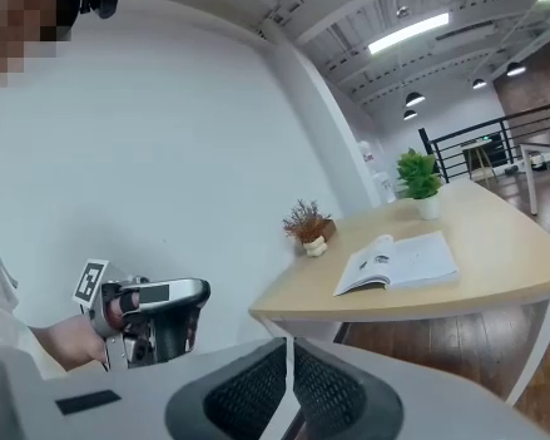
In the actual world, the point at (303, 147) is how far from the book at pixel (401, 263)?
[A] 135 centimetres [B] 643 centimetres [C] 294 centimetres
[A] 135 centimetres
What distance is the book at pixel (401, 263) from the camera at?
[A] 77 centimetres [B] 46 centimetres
[B] 46 centimetres
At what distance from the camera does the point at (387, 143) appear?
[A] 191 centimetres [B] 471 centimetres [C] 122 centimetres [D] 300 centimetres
[B] 471 centimetres
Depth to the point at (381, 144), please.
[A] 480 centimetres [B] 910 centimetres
[A] 480 centimetres
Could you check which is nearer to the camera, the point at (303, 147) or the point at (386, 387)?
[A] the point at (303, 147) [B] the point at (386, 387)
[B] the point at (386, 387)
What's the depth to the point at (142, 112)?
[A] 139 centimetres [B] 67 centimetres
[B] 67 centimetres
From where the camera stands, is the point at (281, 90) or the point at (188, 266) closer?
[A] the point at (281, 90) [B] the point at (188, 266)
[B] the point at (188, 266)
